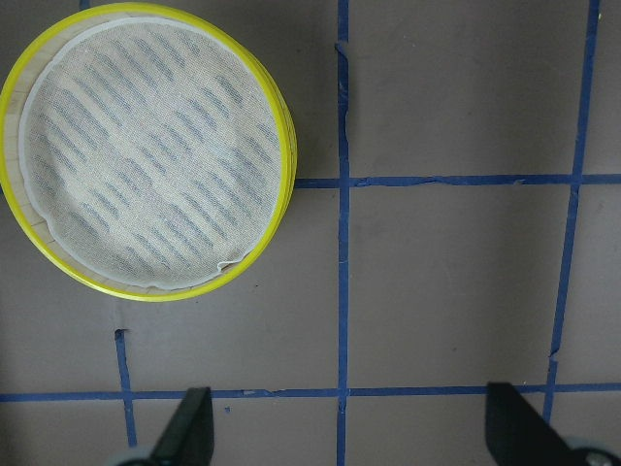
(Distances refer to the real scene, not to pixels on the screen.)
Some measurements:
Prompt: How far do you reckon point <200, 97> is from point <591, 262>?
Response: 428 millimeters

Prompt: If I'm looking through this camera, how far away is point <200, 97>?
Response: 356 millimeters

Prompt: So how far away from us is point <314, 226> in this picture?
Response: 470 millimeters

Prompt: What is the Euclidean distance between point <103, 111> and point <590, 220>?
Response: 476 millimeters

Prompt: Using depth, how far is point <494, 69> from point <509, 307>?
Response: 248 millimeters

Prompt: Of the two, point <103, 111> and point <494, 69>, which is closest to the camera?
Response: Point <103, 111>

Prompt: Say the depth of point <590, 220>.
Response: 469 millimeters

